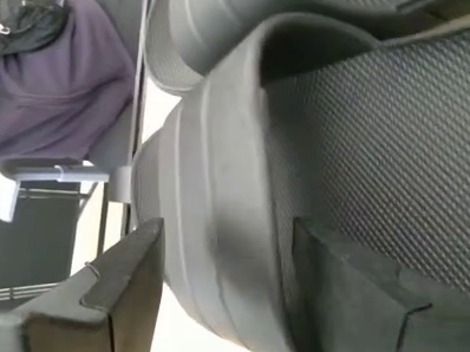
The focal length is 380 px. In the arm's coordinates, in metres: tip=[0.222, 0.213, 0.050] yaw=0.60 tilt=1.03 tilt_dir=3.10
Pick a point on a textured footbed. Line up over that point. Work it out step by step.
Textured footbed: at (418, 136)
Going straight down, the gripper lands at: (226, 232)
Gap right in the picture ≈ 0.042 m
Gap up in the picture ≈ 0.024 m
Picture right, in the arm's axes = (cos(yaw), sin(yaw)) = (cos(0.60), sin(0.60)) = (0.825, 0.565)
Picture up, in the arm's axes = (-sin(yaw), cos(yaw)) = (-0.565, 0.825)
Move = gap right × picture right + gap up × picture up = 0.042 × (0.825, 0.565) + 0.024 × (-0.565, 0.825) = (0.021, 0.044) m
Target = tip + move = (0.222, 0.213) + (0.021, 0.044) = (0.243, 0.257) m
Distance to move = √(0.021² + 0.044²) = 0.049 m
Lined up before moving (within 0.02 m)? 0.049 ≥ 0.02, so no
